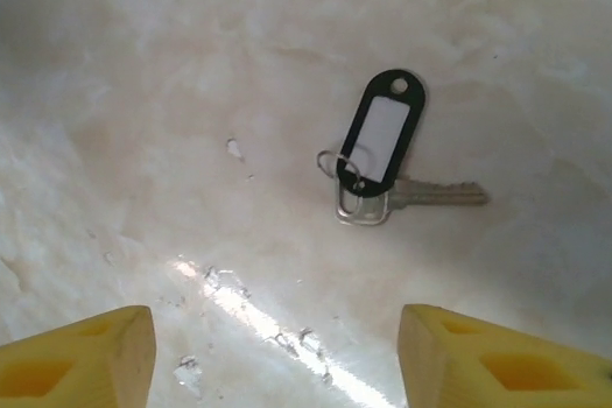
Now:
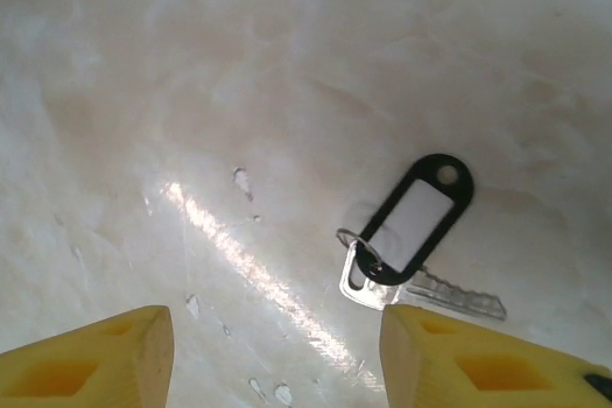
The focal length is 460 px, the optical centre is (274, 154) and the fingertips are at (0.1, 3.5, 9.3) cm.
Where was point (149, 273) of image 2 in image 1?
[170, 257]
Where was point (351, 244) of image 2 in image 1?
[334, 172]
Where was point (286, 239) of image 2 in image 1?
[280, 188]
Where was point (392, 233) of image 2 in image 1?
[365, 150]
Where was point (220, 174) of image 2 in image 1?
[215, 149]
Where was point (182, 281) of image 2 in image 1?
[200, 256]
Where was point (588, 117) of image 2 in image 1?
[498, 3]
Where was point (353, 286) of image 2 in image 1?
[347, 211]
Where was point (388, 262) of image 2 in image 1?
[368, 176]
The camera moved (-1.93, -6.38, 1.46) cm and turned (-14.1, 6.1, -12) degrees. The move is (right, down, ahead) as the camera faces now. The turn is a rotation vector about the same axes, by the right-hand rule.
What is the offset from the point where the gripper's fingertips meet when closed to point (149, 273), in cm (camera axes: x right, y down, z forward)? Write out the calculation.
In image 1: (170, 257)
Lens distortion: small
Without the rotation = (170, 257) rotated by (14.1, -6.1, 12) degrees = (112, 115)
Disparity in y = 115 − 273 = -158 px
Pixels from centre = 115 − 154 = -39 px
Depth = (focal length × move down − pixels from centre × move ahead) / disparity = (460 × (-6.38) − (-39) × 1.46) / (-158) = (-2934.8 − (-56.94)) / (-158) = -2877.86 / (-158) = 18.2 cm
Right of the camera = (x − centre x) × depth / focal length = (149 − 274) × 18.2 / 460 = -4.9 cm
Down from the camera = (y − centre y) × depth / focal length = (273 − 154) × 18.2 / 460 = 4.7 cm
From the fingertips = (right, down, depth) − fingertips = (-4.9, 4.7, 18.2) − (0.1, 3.5, 9.3) = (-5.0, 1.2, 8.9) cm
If I closed now, would that point be between the fingertips? no
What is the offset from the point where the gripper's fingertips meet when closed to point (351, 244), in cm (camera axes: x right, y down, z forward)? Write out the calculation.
In image 1: (334, 172)
Lens distortion: small
Without the rotation = (334, 172) rotated by (14.1, -6.1, 12) degrees = (292, 66)
Disparity in y = 66 − 244 = -178 px
Pixels from centre = 66 − 154 = -88 px
Depth = (focal length × move down − pixels from centre × move ahead) / disparity = (460 × (-6.38) − (-88) × 1.46) / (-178) = (-2934.8 − (-128.48)) / (-178) = -2806.32 / (-178) = 15.8 cm
Right of the camera = (x − centre x) × depth / focal length = (351 − 274) × 15.8 / 460 = 2.6 cm
Down from the camera = (y − centre y) × depth / focal length = (244 − 154) × 15.8 / 460 = 3.1 cm
From the fingertips = (right, down, depth) − fingertips = (2.6, 3.1, 15.8) − (0.1, 3.5, 9.3) = (2.5, -0.4, 6.5) cm
If I closed now, would that point be between the fingertips? no
